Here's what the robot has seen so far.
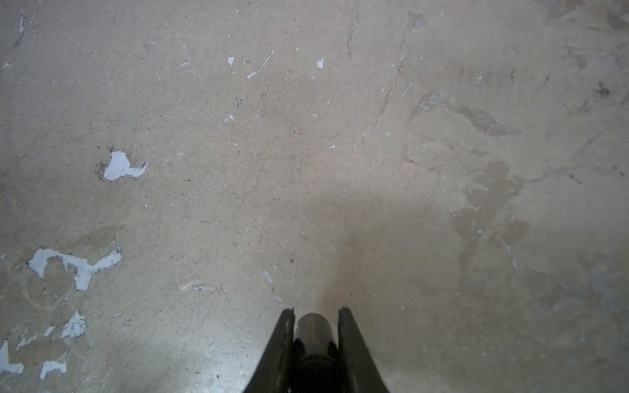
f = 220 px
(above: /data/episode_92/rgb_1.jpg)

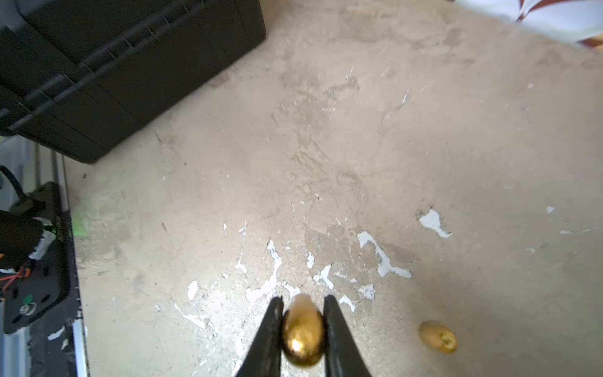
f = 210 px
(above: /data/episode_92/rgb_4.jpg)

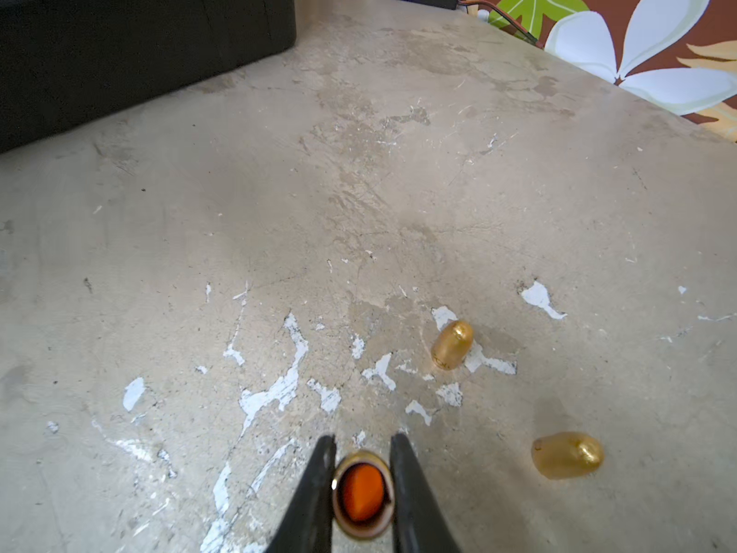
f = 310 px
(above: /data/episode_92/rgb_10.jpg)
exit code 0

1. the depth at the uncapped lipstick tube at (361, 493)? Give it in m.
0.075 m
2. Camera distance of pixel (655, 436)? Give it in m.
0.186 m
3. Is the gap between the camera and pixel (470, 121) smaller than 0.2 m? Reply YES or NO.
NO
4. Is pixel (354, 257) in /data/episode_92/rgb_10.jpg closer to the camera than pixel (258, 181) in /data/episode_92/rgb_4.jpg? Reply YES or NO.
YES
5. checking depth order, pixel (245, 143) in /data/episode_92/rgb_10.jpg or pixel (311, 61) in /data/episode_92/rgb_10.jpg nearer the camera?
pixel (245, 143) in /data/episode_92/rgb_10.jpg
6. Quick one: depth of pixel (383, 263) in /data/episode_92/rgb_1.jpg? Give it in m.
0.139 m
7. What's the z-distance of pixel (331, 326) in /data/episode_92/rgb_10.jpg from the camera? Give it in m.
0.211 m
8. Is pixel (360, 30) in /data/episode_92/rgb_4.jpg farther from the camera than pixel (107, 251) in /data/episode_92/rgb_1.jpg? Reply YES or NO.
YES
